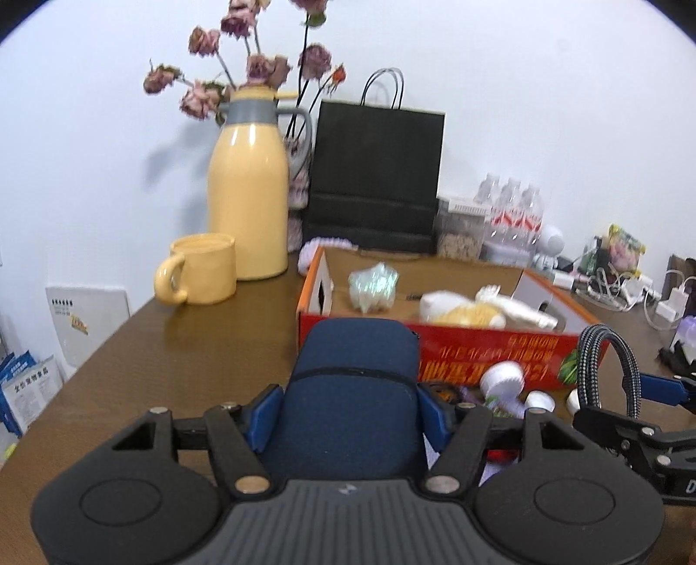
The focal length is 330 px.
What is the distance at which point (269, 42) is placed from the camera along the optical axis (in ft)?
1.760

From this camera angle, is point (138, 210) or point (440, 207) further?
point (138, 210)

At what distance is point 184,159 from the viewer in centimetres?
65.2

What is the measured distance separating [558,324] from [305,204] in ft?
1.649

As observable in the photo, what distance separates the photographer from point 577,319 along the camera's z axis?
32.5 centimetres

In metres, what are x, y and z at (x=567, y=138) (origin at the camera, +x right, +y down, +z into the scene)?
(0.589, -0.475, 0.629)

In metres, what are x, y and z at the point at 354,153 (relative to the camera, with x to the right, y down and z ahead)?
(0.010, -0.313, 0.577)

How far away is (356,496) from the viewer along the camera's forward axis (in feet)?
0.185

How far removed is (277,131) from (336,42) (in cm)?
35.1

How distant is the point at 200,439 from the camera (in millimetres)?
90

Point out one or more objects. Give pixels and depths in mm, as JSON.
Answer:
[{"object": "soft navy fabric pouch", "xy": [353, 383], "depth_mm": 136}, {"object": "dark wooden table", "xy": [183, 348], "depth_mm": 312}, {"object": "red cardboard box", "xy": [461, 343], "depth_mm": 257}]

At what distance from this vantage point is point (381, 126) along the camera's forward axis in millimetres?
553

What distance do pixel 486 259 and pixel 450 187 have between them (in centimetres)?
19.6

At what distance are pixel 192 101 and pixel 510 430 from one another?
0.590 m

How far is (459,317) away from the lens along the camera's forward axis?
12.01 inches

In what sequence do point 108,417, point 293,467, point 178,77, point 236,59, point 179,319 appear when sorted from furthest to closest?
point 236,59, point 178,77, point 179,319, point 108,417, point 293,467

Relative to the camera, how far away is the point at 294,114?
0.442 m

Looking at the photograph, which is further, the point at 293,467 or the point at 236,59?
the point at 236,59
